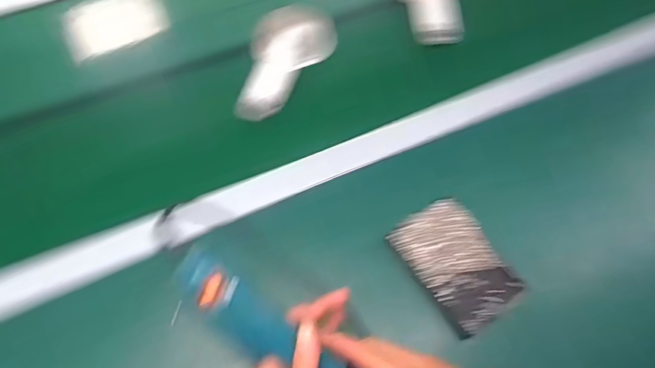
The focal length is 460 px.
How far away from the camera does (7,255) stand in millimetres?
805

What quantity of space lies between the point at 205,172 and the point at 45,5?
0.436 m

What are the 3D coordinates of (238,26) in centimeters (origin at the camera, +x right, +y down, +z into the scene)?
(-19.8, -34.9, 102.6)

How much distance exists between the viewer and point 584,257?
0.766m

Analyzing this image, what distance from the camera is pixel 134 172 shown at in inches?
38.42

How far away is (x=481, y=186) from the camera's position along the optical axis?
2.842 ft

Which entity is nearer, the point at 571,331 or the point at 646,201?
the point at 646,201

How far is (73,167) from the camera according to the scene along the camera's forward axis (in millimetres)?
905

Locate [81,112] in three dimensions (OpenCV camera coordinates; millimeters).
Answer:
(-487, -142, 914)

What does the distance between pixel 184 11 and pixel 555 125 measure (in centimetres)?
76.0

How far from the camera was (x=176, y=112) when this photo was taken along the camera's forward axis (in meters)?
1.011

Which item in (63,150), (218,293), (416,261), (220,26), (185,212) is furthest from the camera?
(220,26)

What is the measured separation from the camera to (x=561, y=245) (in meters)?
0.792

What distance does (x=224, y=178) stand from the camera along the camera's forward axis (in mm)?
1072

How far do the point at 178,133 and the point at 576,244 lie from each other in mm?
812

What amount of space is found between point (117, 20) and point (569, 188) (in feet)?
2.982

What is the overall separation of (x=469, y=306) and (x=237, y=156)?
0.716 m

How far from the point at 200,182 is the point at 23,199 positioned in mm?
338

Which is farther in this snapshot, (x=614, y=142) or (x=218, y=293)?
(x=614, y=142)

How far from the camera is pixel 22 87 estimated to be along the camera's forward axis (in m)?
0.841

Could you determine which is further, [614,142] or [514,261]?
[514,261]

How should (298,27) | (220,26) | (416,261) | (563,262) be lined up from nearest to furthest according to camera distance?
(416,261) → (298,27) → (563,262) → (220,26)

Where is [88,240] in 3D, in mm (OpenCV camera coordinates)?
(-475, 112, 917)
